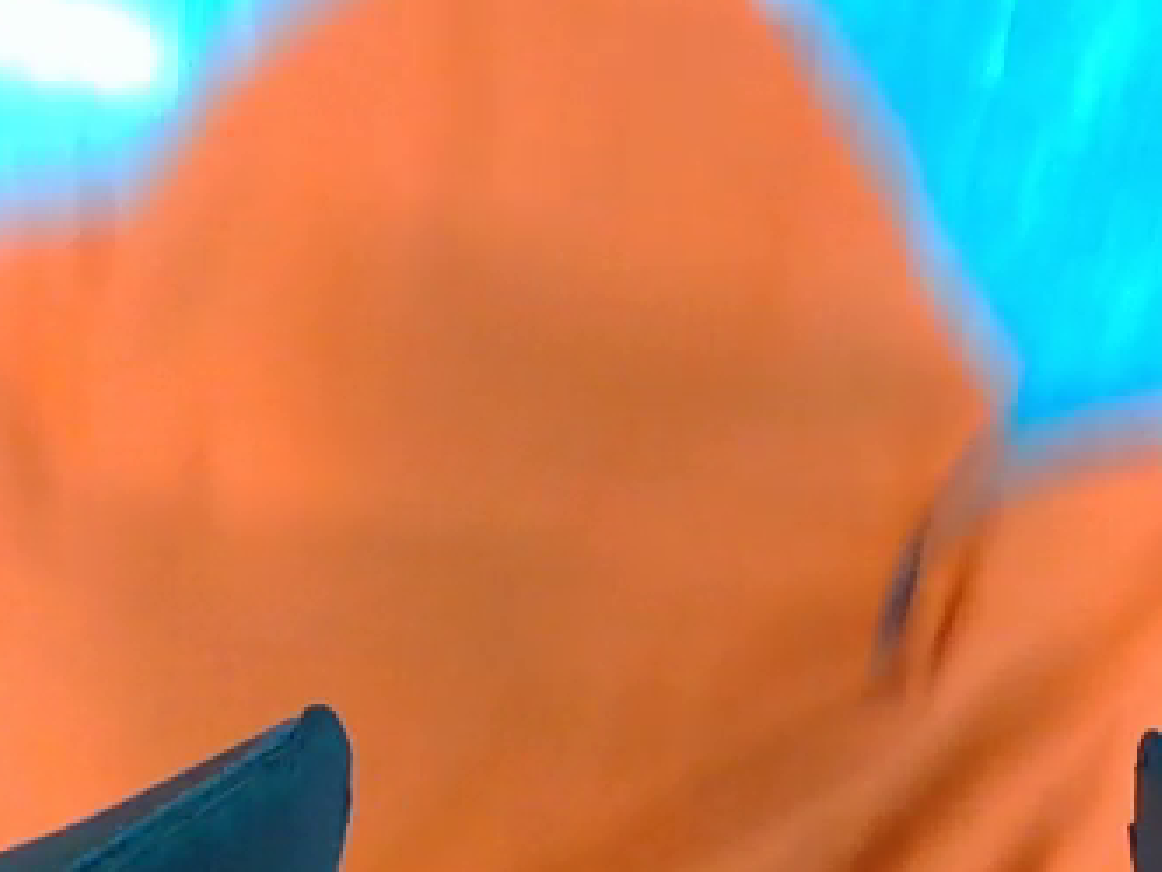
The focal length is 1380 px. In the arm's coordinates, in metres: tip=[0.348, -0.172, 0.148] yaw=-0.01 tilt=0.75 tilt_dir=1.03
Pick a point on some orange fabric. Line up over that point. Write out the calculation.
Orange fabric: pixel (509, 400)
Going straight down, the gripper lands at: (470, 528)
Offset right in the picture: about 0.009 m
Offset up in the picture: about 0.024 m
Picture right, in the arm's axes = (cos(yaw), sin(yaw)) = (cos(-0.01), sin(-0.01)) = (1.000, -0.010)
Picture up, in the arm's axes = (-sin(yaw), cos(yaw)) = (0.010, 1.000)
Move = offset right * picture right + offset up * picture up = 0.009 * (1.000, -0.010) + 0.024 * (0.010, 1.000) = (0.009, 0.024) m
New position = tip + move = (0.348, -0.172) + (0.009, 0.024) = (0.357, -0.148) m
Distance to move = sqrt(0.009^2 + 0.024^2) = 0.026 m
Lined up before the move (within 0.02 m)? 0.026 >= 0.02, so no
